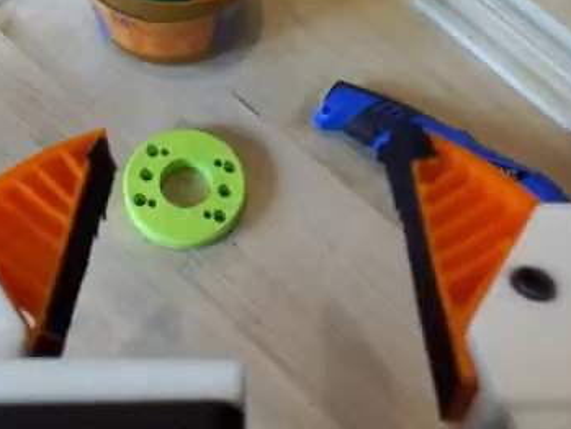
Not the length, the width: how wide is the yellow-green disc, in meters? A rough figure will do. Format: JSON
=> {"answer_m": 0.09}
